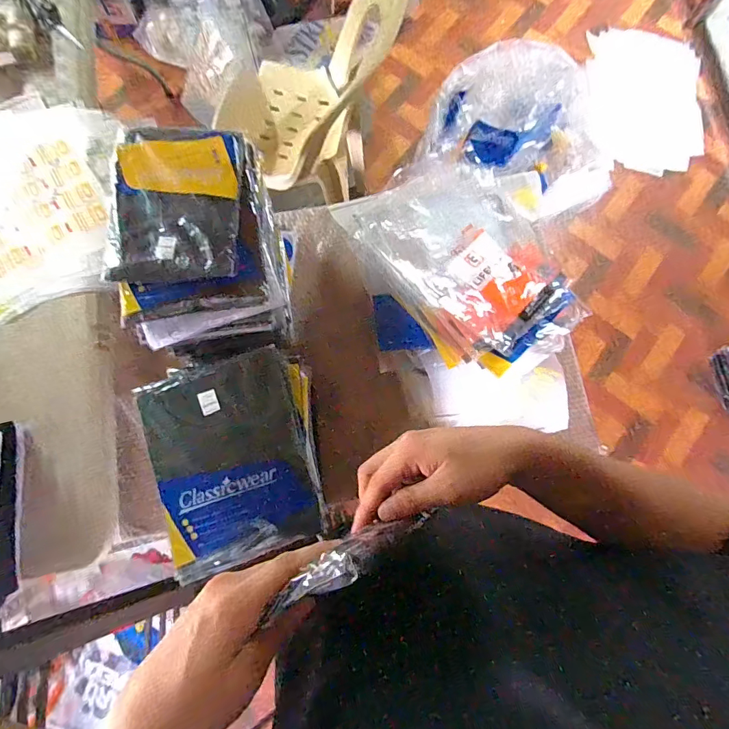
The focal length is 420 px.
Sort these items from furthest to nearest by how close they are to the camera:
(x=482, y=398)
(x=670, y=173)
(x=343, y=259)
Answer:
(x=670, y=173) > (x=343, y=259) > (x=482, y=398)

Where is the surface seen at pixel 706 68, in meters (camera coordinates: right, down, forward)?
(1.590, -1.373, 1.961)

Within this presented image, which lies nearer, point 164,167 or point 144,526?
point 164,167

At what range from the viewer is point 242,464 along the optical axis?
62.5cm

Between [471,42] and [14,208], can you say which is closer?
[14,208]

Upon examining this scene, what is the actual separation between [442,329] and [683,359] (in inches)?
57.76

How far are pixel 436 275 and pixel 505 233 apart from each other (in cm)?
17.0

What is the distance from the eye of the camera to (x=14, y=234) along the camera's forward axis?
83.9cm

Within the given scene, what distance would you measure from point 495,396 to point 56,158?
3.353 ft

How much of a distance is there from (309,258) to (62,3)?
2.769 ft

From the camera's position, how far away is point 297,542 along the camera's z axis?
2.058ft

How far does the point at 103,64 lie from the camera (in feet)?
5.926

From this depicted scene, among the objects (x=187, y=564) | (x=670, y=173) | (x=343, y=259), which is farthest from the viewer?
(x=670, y=173)

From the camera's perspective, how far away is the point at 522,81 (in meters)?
1.126

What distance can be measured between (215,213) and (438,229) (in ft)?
1.167

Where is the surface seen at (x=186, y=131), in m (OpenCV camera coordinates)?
(-0.281, -0.367, 0.666)

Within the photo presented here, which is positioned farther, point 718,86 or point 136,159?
point 718,86

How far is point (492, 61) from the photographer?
1141 millimetres

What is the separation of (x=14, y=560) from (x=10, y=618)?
2.540 ft

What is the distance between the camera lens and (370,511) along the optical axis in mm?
309

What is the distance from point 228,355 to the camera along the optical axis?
667mm

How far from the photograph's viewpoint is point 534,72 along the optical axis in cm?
113.1

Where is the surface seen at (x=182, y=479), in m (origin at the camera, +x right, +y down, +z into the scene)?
(-0.267, 0.168, 0.619)
